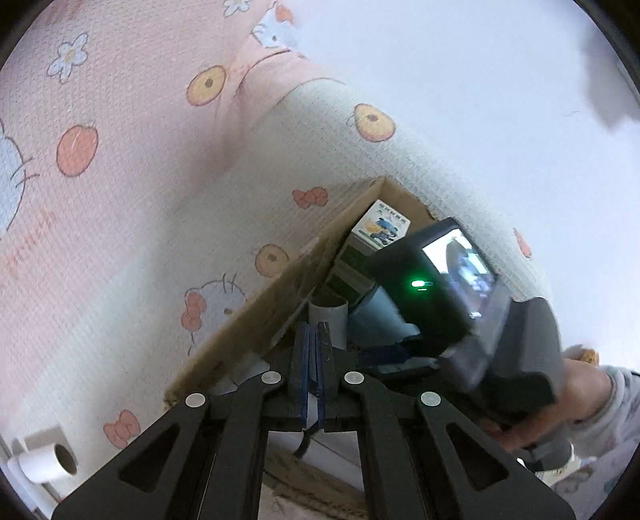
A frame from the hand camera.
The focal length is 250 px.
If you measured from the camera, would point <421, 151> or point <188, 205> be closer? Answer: point <421, 151>
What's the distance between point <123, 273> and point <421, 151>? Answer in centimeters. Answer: 41.5 cm
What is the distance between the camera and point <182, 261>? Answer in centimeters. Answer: 30.7 cm
